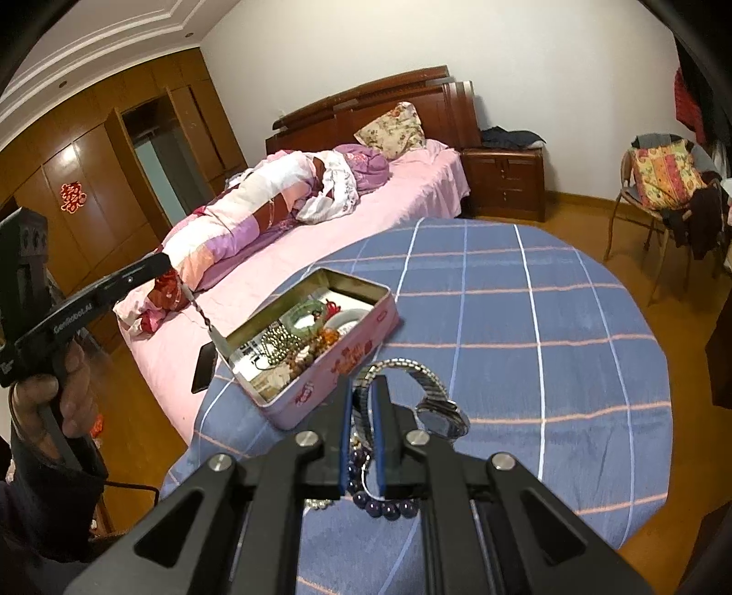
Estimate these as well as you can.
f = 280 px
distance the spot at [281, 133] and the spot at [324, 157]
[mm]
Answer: About 1504 millimeters
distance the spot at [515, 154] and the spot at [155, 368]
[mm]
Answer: About 1993 millimeters
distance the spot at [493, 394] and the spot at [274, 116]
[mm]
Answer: About 3072 millimeters
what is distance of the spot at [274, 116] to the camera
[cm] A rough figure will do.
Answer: About 226 centimeters
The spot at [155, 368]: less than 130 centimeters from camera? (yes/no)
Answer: Yes
